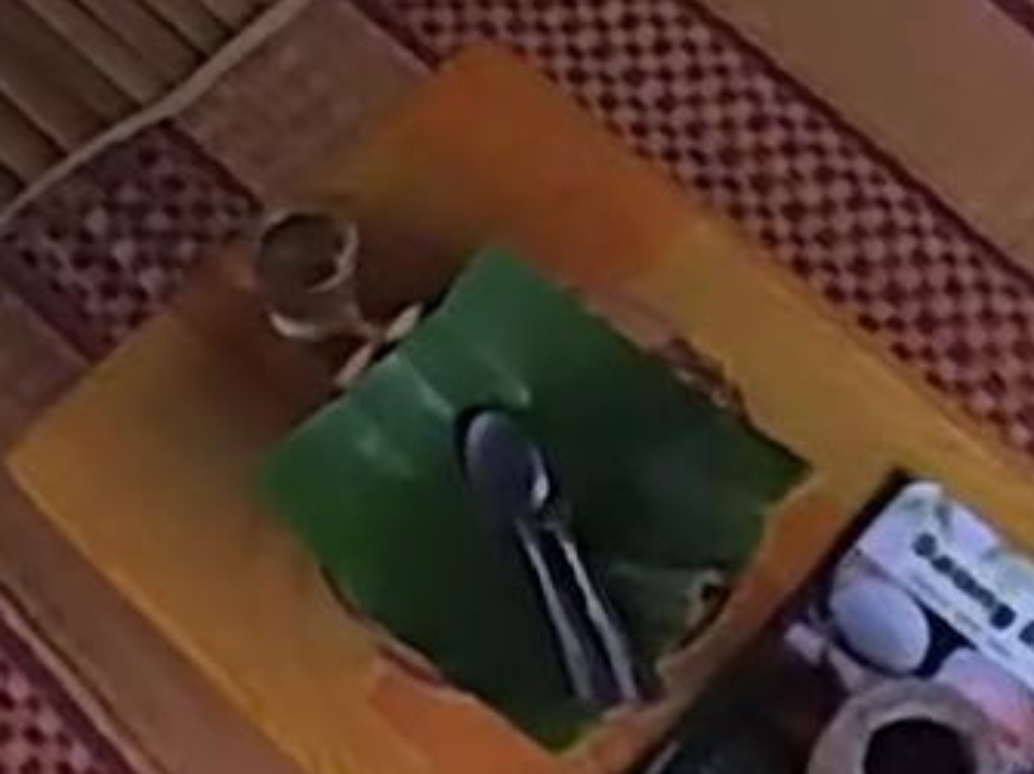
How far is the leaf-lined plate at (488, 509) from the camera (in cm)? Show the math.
Edge pixels: (369, 359), (701, 635)
True size ≈ 23.1 cm
Apparent size = √((701 − 369)² + (635 − 359)²) = 432 px
Focal length ≈ 2220 px
Distance from the camera = focal length × true size / apparent size = 2220 × 23.1 / 432 = 118.7 cm
